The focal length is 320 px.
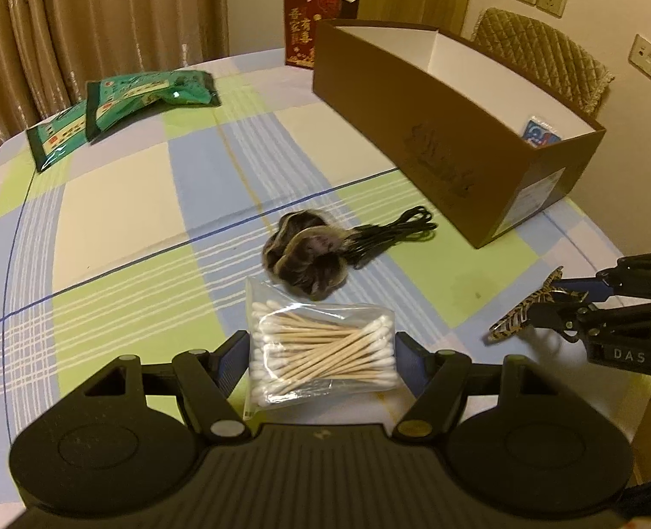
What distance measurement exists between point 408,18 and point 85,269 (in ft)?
2.929

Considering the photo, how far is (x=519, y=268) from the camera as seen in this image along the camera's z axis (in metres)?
0.267

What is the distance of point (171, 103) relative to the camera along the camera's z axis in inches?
15.61

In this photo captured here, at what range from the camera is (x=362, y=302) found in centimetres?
23.7

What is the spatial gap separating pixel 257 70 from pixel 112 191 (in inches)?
13.91

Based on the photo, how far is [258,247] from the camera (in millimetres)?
260

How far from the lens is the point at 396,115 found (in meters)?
0.300

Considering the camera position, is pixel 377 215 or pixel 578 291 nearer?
pixel 578 291

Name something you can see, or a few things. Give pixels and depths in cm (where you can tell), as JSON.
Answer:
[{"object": "padded chair", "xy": [543, 46], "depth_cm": 52.7}, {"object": "red box", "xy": [306, 25], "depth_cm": 42.0}, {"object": "dark scrunchie", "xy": [306, 256], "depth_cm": 20.5}, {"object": "black cable", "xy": [393, 234]}]

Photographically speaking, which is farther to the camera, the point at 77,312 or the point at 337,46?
the point at 337,46

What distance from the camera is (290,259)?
20.6 cm

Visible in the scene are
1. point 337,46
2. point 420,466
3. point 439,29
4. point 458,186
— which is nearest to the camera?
point 420,466

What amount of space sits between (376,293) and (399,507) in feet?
0.679

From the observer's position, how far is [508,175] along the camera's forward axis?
0.211m

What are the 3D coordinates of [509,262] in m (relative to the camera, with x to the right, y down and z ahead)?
(0.176, -0.002, 0.270)

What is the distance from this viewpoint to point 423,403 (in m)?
0.070

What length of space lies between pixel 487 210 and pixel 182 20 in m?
1.389

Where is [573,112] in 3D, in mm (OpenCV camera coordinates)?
(332, -201, 293)
